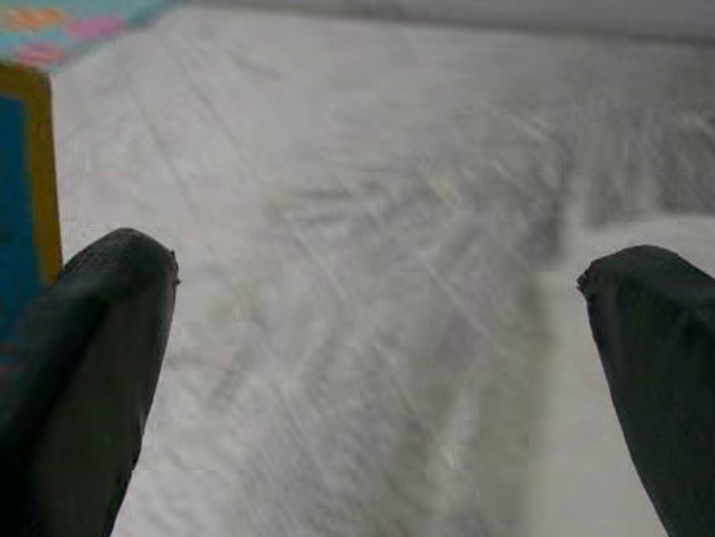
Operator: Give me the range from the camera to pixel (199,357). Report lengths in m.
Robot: Approx. 0.570 m.
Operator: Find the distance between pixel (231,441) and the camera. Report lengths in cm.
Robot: Approx. 50.1 cm.
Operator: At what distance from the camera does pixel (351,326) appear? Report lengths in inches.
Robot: Approx. 23.6 in.
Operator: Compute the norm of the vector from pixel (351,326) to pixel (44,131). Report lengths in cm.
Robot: Approx. 38.0 cm.
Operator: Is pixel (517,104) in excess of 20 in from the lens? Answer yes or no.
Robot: Yes.
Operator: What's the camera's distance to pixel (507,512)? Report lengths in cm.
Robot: Approx. 46.0 cm.
